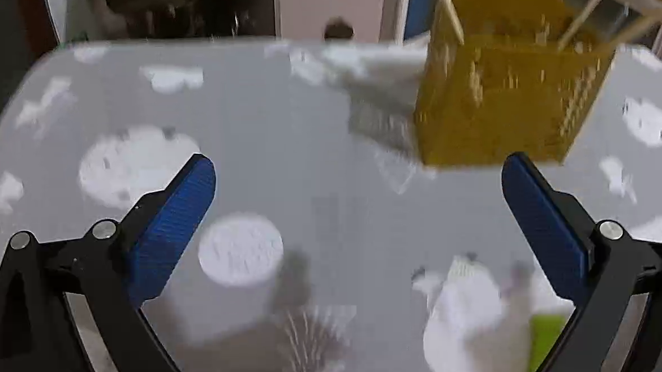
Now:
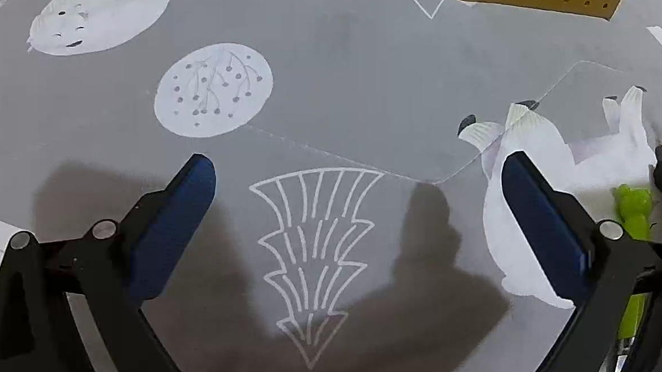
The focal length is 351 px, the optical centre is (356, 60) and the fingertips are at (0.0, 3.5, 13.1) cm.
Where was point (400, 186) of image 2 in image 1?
[369, 318]
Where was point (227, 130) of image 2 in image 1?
[252, 279]
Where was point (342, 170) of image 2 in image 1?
[331, 306]
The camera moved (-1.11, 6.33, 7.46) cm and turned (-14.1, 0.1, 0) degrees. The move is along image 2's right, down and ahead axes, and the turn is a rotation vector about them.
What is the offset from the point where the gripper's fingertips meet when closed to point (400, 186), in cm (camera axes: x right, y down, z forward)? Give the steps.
In image 1: (369, 318)
Lens distortion: significant, but it mostly cancels in the depth
With the camera's turn undone = (369, 318) rotated by (14.1, -0.1, 0) degrees = (367, 203)
Disparity in x = 367 - 400 = -33 px
Pixels from centre = 367 - 356 = 11 px
Depth = (focal length * move right - pixels from centre * move ahead) / disparity = (351 * (-1.11) - 11 * 7.46) / (-33) = (-389.61 - 82.06) / (-33) = -471.67 / (-33) = 14.3 cm
Right of the camera ~ 1.9 cm
Down from the camera ~ 5.5 cm
Offset = (right, down, depth) - fingertips = (1.9, 5.5, 14.3) - (0.0, 3.5, 13.1) = (1.9, 2.0, 1.2) cm
Between the fingers? no
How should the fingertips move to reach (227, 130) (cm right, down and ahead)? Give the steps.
In image 1: (252, 279)
Lens distortion: too large to triangulate
Estimated depth ~ 14.7 cm
Right of the camera ~ -5.8 cm
Down from the camera ~ 3.1 cm
Offset = (right, down, depth) - fingertips = (-5.8, 3.1, 14.7) - (0.0, 3.5, 13.1) = (-5.8, -0.4, 1.6) cm
Between the fingers? no
